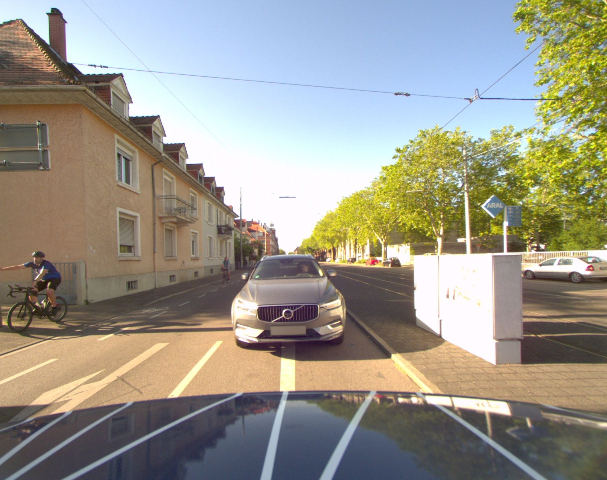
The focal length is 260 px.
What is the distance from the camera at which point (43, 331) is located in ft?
19.2

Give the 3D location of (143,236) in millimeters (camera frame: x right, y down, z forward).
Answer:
(-8082, -164, 12539)

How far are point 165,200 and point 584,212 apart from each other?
182 ft

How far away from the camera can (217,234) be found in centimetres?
2623

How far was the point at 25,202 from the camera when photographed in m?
8.66

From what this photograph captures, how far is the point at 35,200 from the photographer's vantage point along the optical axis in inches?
342

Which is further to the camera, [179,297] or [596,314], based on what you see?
[179,297]

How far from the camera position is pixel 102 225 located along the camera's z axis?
382 inches

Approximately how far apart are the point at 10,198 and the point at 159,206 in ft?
19.9

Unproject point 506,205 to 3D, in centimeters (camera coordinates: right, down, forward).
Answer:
(1949, -320, 2692)

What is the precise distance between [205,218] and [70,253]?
13.9 metres

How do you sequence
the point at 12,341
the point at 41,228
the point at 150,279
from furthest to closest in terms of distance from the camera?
the point at 150,279
the point at 41,228
the point at 12,341

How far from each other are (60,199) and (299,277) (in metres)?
8.98

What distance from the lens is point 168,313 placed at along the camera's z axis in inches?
317

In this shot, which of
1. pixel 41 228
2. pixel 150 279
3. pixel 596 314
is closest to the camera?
pixel 596 314

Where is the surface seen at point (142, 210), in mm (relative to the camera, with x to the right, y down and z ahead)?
(-8104, -1449, 12598)

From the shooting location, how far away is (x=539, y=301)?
853 cm

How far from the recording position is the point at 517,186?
87.7 feet

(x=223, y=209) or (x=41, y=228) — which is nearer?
(x=41, y=228)

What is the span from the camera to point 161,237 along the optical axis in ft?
47.4

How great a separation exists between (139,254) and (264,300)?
10.9 meters

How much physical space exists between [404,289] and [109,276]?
496 inches

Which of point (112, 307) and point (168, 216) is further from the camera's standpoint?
point (168, 216)
